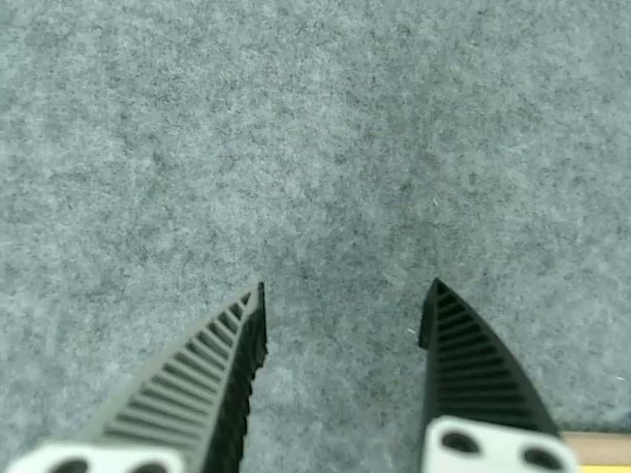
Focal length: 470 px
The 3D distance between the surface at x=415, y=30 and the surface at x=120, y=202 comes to 0.123 meters.
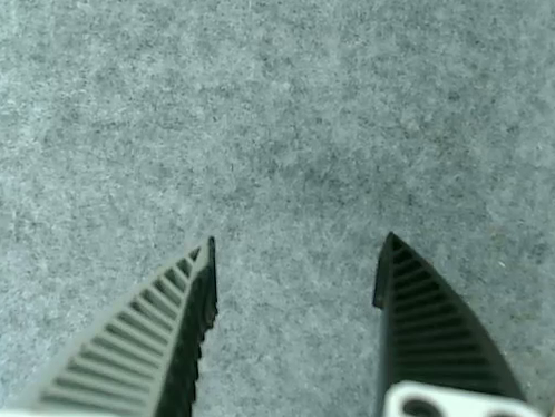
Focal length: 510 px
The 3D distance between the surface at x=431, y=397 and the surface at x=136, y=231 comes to 0.132 meters.
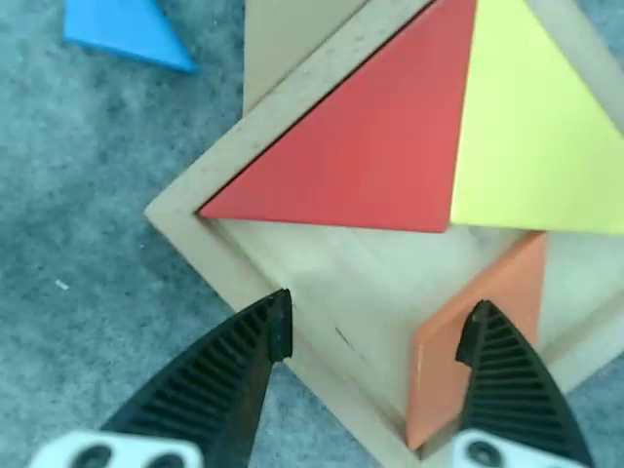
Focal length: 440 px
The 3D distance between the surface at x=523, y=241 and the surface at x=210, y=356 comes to 0.097 meters.
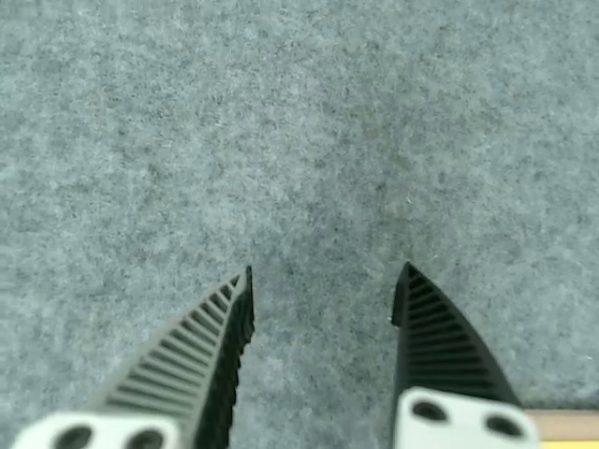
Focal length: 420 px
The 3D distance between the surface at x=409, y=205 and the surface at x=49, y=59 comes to 0.144 meters.
